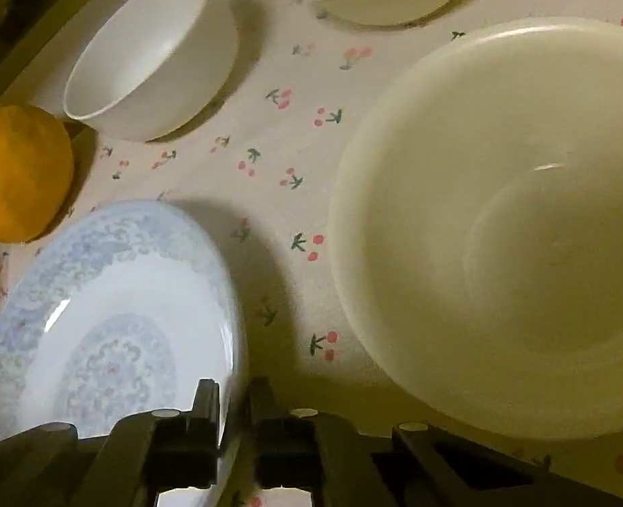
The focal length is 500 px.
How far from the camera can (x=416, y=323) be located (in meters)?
0.13

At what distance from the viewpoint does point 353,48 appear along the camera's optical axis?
0.23 meters

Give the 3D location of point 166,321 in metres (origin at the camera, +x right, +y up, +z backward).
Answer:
(-0.053, -0.025, -0.180)

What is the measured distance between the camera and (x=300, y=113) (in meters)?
0.22

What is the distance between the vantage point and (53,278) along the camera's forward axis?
20.7cm

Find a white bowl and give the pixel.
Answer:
[157, 59]

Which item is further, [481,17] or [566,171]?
[481,17]

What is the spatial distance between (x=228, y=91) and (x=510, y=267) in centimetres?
18.0

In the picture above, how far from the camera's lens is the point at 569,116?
138mm

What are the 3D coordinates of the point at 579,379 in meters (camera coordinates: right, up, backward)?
(0.068, -0.030, -0.111)

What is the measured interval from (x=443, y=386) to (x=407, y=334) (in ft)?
0.06

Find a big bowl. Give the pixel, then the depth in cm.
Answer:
(550, 228), 14.6 cm

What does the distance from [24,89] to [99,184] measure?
11.7 cm

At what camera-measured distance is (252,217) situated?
0.21 metres

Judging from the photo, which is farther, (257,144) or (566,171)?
(257,144)

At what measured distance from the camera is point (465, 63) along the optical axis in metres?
0.14

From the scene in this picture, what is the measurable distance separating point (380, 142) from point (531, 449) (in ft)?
0.31

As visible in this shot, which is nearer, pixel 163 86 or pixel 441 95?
pixel 441 95

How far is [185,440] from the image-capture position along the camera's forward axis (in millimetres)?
90
